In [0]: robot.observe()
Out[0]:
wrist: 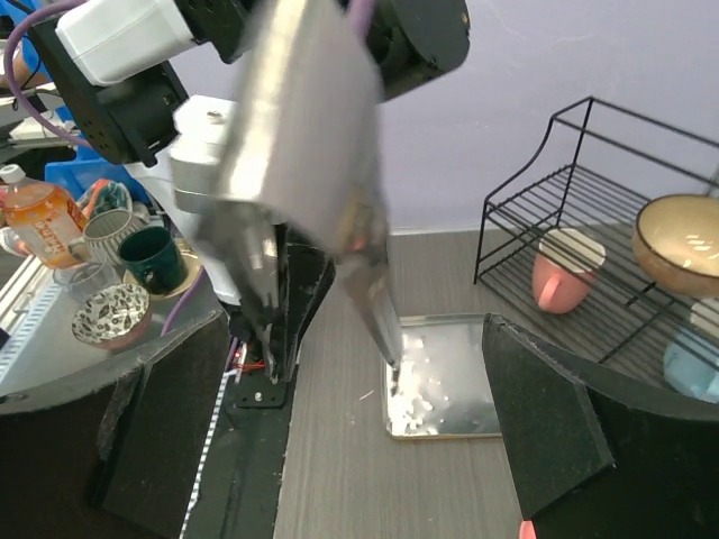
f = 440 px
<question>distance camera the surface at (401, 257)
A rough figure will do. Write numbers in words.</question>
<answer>seventy-seven centimetres</answer>
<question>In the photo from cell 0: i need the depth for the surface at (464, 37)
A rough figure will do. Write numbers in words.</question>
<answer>twenty-one centimetres</answer>
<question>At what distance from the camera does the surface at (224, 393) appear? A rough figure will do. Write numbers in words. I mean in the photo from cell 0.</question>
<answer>sixty-one centimetres</answer>
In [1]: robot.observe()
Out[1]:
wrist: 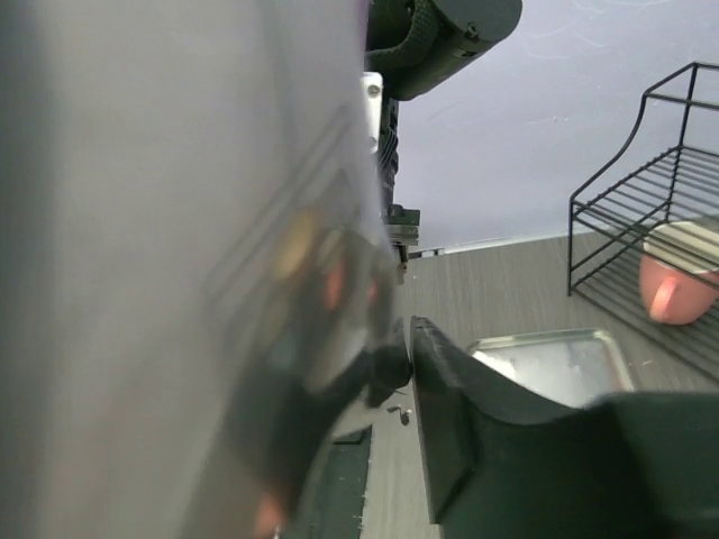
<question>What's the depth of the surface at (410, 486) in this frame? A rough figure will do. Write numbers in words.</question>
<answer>fifty centimetres</answer>
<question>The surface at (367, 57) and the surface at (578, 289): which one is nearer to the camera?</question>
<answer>the surface at (367, 57)</answer>
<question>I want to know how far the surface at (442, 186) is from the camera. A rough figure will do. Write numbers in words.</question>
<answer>seventy-five centimetres</answer>
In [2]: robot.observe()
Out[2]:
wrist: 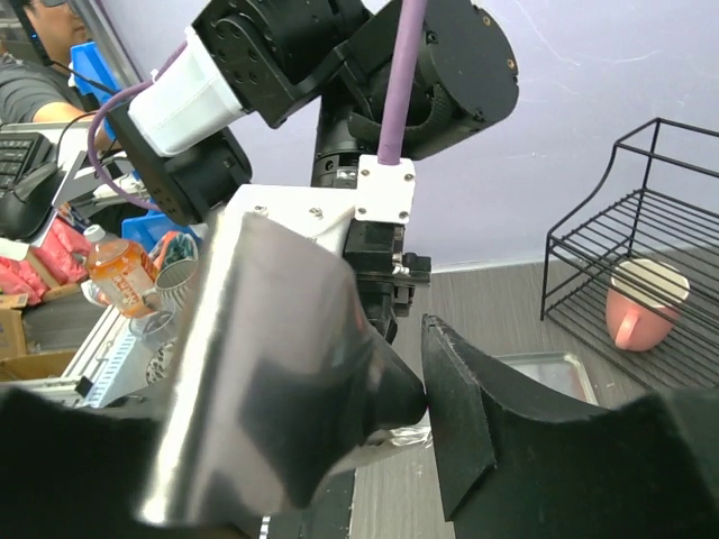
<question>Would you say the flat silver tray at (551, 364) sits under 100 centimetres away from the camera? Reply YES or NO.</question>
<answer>YES</answer>
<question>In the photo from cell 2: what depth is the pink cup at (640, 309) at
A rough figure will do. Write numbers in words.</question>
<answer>fifty-one centimetres</answer>
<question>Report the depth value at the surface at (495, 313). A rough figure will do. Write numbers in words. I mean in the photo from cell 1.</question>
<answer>sixty-three centimetres</answer>
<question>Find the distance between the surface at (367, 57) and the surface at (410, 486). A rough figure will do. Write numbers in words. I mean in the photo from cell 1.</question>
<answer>forty-seven centimetres</answer>
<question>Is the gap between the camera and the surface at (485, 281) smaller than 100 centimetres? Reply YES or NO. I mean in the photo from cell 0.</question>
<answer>YES</answer>
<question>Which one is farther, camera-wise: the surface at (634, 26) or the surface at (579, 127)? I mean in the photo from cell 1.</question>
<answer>the surface at (579, 127)</answer>
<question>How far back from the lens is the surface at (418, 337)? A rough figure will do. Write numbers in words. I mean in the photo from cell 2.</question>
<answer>seventy centimetres</answer>
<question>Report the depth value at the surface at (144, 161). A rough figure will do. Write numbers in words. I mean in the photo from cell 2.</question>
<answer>forty centimetres</answer>
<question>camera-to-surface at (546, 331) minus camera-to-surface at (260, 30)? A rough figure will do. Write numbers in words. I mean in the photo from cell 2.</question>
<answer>forty-three centimetres</answer>
